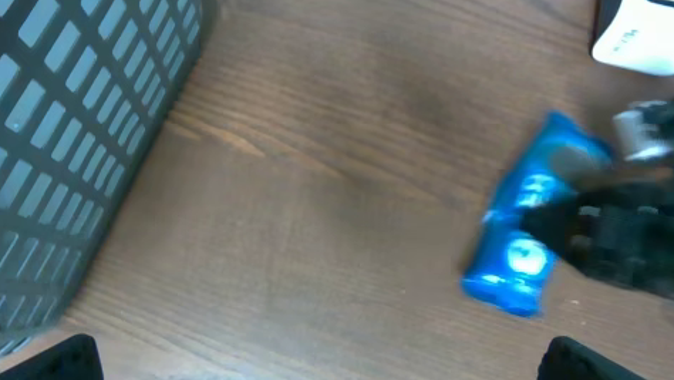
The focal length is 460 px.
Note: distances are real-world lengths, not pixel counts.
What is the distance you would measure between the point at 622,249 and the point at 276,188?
0.264 m

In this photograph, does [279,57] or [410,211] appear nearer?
[410,211]

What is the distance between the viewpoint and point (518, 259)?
1.165 feet

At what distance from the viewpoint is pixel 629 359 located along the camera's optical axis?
38.4 cm

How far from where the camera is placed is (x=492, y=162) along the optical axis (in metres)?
0.430

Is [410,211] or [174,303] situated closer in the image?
[174,303]

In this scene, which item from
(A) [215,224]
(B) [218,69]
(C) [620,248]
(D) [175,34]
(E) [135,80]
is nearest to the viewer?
(C) [620,248]

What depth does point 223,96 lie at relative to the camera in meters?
0.439

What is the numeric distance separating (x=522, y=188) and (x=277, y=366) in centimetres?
24.7

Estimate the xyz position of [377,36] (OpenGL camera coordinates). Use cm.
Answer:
(4.0, 15.2, -46.3)

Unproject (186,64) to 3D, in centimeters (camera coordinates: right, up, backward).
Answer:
(-13.7, 11.4, -41.7)

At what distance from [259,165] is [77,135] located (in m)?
0.167

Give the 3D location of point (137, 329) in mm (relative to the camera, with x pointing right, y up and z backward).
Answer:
(-166, -116, -374)

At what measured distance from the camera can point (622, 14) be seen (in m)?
0.414

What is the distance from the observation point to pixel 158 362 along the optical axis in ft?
1.205

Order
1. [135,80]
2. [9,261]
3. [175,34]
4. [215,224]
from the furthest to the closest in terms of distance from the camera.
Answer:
[215,224] > [175,34] > [135,80] > [9,261]

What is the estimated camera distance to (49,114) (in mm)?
244

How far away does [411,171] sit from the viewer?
0.424 metres

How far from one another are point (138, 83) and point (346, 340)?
0.258 m

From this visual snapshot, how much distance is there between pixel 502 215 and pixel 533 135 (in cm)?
9.9

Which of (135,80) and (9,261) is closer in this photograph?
(9,261)

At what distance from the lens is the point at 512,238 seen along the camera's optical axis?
1.197 feet

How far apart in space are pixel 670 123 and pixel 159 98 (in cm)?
37.4
